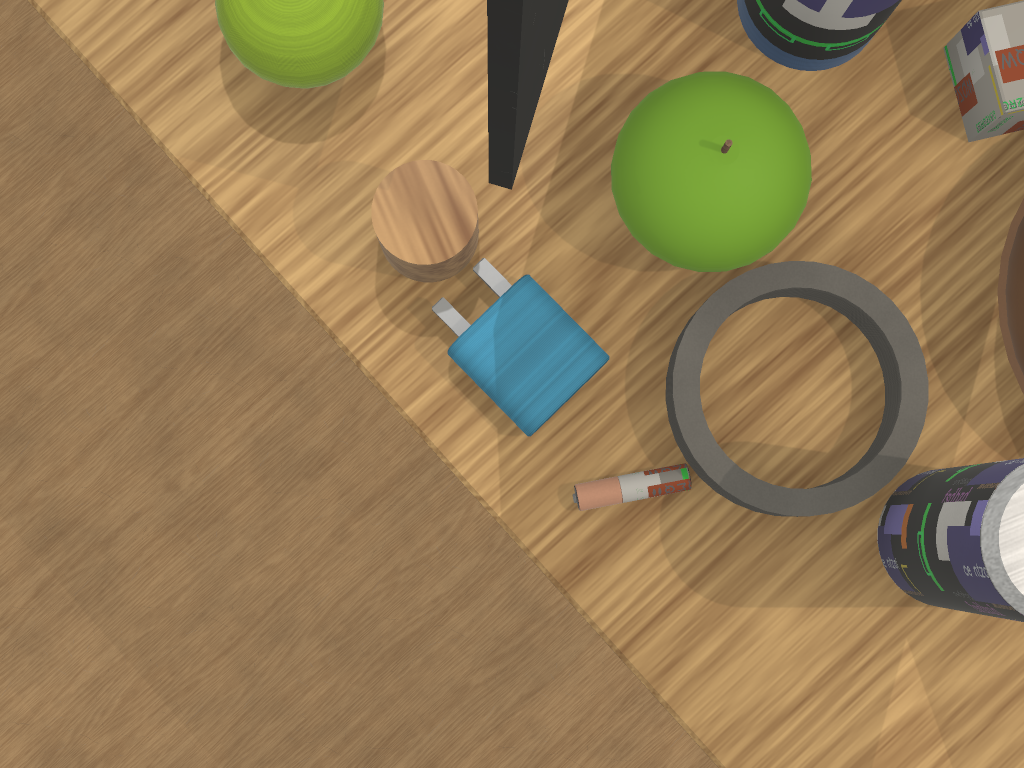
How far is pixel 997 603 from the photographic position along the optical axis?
47.6cm

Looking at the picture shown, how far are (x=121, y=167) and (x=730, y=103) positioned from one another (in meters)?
1.033

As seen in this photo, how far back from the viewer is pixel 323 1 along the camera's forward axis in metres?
0.555

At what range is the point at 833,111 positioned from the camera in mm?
610

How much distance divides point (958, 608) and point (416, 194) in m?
0.244

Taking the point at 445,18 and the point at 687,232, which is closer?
the point at 687,232

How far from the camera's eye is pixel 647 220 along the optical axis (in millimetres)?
554

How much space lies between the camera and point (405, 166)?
0.564 metres

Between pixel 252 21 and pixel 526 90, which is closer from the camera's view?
pixel 526 90

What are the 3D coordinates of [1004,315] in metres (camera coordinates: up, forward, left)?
(0.025, 0.567, -0.182)

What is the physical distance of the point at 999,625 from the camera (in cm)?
59.2

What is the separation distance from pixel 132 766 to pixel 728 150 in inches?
42.02

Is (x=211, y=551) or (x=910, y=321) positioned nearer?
(x=910, y=321)

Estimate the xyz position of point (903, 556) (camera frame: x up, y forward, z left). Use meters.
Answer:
(-0.062, 0.556, -0.142)

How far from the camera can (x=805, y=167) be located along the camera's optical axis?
55.4 cm

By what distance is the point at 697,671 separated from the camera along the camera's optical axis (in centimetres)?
58.9

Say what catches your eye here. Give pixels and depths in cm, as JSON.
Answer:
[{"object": "battery", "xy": [632, 487], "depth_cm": 58.5}]

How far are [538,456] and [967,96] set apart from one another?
21.9 centimetres
